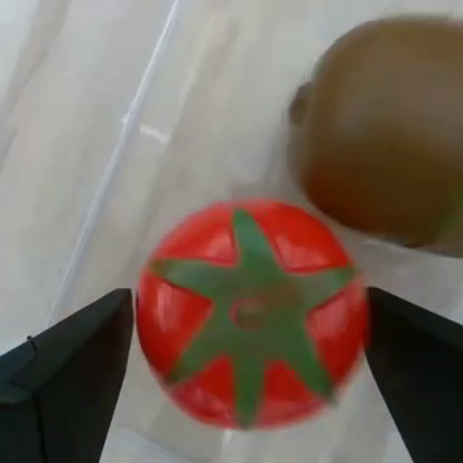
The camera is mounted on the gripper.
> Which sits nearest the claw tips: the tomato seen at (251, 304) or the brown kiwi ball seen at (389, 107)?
The tomato.
